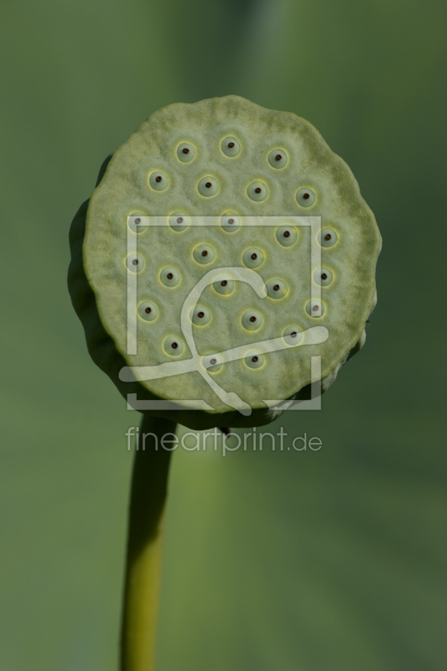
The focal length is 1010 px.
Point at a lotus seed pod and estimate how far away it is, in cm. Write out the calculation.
Location: (222, 264)
Endpoints: (189, 425), (255, 106)
Span in pixels = √((255 - 189)² + (425 - 106)²) = 326 px
Real span ≈ 10.0 cm
Depth = focal length · real span / span in pixels = 1010 · 10.0 / 326 = 31.0 cm
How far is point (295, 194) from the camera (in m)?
0.317
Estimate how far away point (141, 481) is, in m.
0.342
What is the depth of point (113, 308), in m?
0.301
